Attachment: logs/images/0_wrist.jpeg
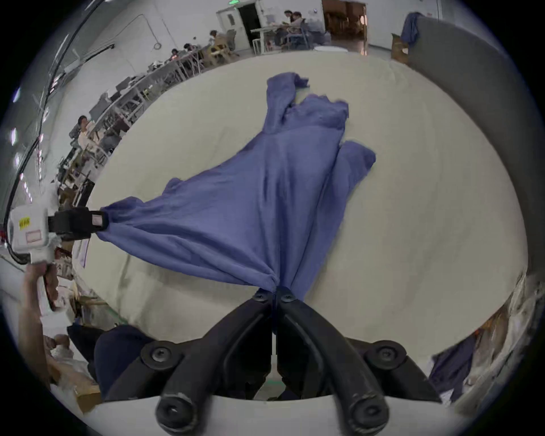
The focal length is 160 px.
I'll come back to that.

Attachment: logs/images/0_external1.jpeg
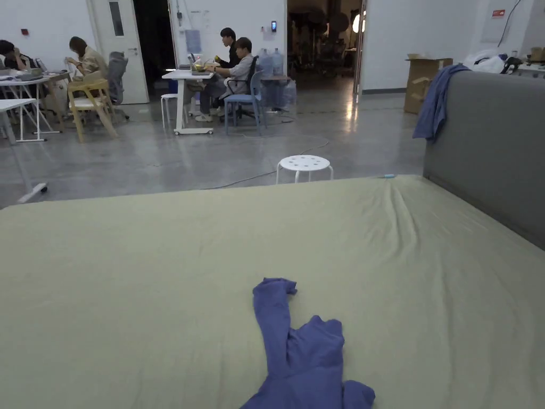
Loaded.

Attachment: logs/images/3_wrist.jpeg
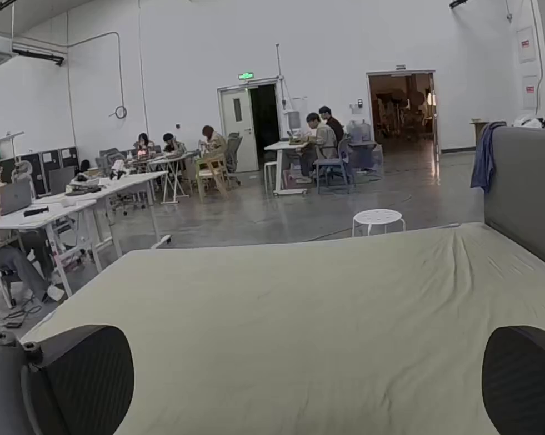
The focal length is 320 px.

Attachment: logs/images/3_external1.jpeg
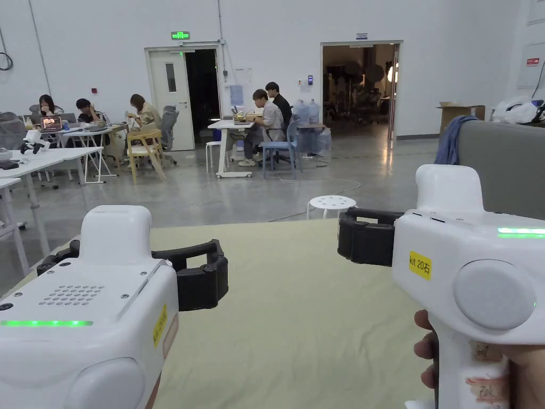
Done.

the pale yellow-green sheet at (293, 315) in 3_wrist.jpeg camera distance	101.1 cm
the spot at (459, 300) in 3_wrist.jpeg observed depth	88.8 cm
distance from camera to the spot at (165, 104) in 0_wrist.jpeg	68.1 cm
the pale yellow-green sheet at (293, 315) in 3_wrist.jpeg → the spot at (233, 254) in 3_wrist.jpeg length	63.6 cm
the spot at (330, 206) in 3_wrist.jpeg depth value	405.0 cm
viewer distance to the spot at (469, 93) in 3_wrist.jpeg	629.2 cm
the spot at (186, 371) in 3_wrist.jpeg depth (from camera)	79.6 cm
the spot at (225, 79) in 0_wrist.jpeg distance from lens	58.5 cm
